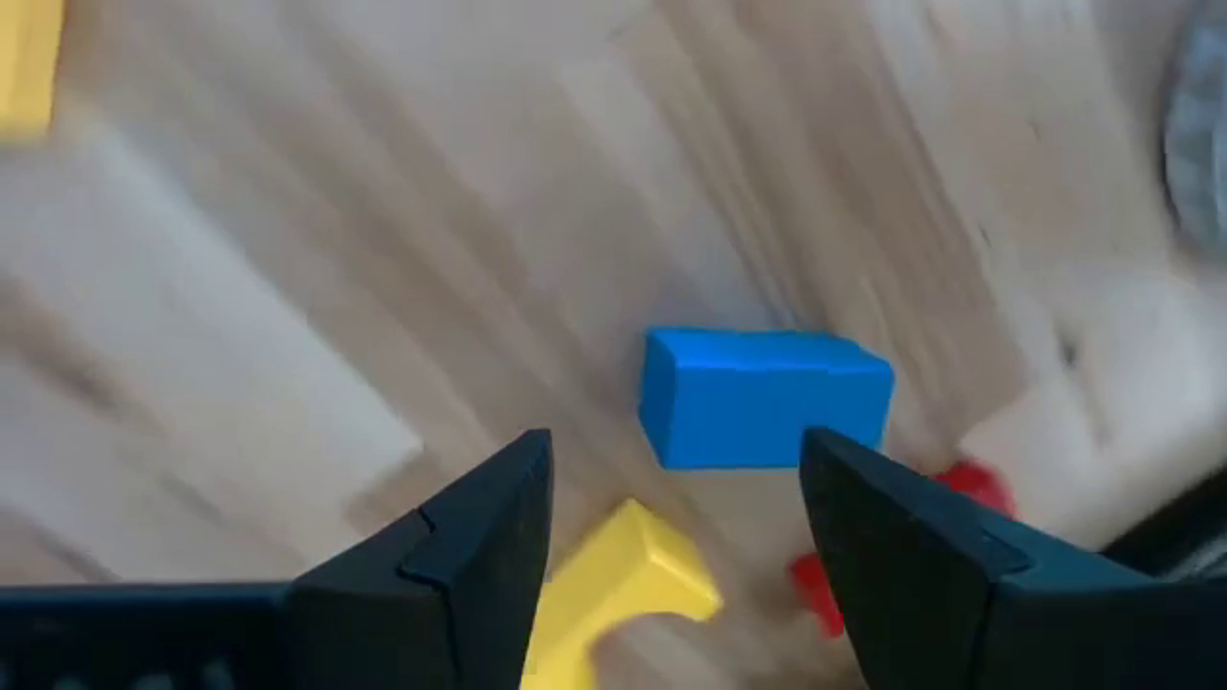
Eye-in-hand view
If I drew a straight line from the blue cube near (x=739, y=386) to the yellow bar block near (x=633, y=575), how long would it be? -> 63 millimeters
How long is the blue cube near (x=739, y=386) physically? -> 67 millimeters
